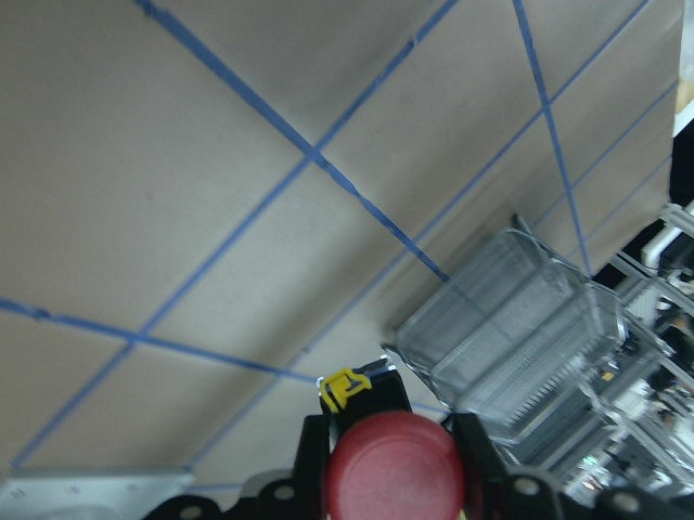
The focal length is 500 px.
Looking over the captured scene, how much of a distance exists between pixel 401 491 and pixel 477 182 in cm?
55.6

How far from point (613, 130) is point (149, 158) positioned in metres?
0.69

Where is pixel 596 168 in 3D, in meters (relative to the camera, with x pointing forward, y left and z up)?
(0.824, -0.405, 0.154)

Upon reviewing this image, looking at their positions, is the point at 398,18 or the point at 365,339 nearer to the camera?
the point at 398,18

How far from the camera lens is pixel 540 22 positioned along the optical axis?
0.52 m

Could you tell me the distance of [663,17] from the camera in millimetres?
646

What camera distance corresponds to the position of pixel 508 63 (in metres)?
0.53

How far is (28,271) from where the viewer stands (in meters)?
0.37

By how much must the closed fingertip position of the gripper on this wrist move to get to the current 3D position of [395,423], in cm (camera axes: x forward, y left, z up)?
(-2.7, 0.0, 1.5)

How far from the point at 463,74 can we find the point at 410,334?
1.340 ft

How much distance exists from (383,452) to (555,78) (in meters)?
0.58

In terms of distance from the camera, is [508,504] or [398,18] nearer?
[508,504]

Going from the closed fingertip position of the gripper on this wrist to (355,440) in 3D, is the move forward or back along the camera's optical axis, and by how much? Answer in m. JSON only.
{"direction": "back", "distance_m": 0.028}

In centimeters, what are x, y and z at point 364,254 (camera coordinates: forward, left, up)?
(59.9, -1.8, 1.0)

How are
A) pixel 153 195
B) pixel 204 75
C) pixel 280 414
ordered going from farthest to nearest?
pixel 280 414 → pixel 153 195 → pixel 204 75

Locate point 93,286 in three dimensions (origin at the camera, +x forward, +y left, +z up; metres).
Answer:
(0.410, 0.209, -0.020)

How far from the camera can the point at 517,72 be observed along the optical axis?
546mm

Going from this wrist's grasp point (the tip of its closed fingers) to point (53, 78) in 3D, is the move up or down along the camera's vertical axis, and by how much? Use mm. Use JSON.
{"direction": "up", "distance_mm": 167}

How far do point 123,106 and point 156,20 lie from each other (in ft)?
0.20

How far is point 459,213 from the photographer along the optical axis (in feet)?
2.18

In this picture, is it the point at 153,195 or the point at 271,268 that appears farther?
the point at 271,268

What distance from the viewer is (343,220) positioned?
1.760ft

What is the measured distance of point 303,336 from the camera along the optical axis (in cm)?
63.7

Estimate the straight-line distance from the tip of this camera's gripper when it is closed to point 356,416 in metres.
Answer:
0.01

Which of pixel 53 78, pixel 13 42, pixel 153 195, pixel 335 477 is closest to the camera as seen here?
pixel 335 477

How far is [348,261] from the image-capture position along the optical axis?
590mm

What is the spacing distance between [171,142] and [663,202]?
1144 millimetres
